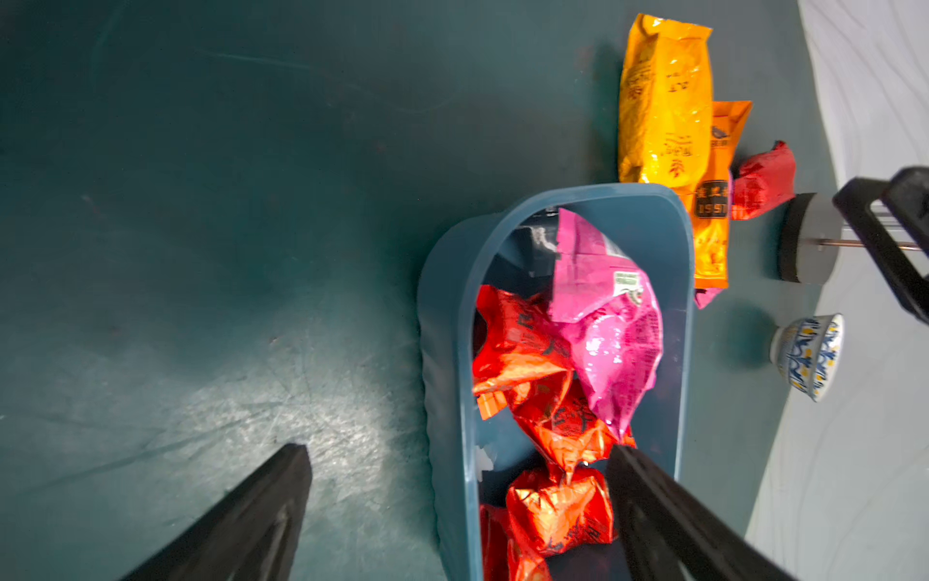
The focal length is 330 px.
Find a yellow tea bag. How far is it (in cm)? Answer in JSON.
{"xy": [666, 83], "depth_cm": 20.5}
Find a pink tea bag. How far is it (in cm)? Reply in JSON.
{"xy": [624, 333], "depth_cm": 17.4}
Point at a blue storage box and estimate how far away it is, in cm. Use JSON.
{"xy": [636, 212], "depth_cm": 17.9}
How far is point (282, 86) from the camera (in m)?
0.129
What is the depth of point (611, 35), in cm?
21.9
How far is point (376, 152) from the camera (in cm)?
15.1
